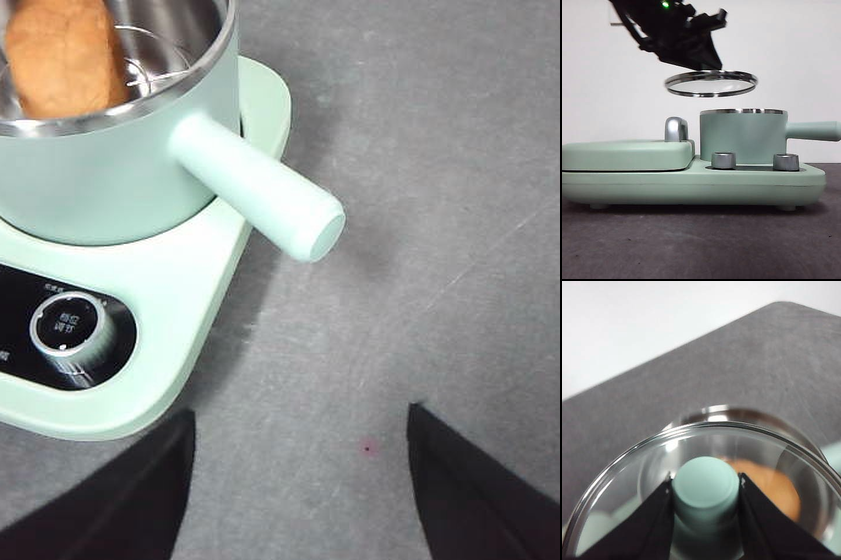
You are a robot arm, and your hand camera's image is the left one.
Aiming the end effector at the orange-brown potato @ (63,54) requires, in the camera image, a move up.
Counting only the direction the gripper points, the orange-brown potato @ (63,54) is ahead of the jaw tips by 16.2 centimetres.
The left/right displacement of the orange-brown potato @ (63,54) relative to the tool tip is 10.4 centimetres to the left.
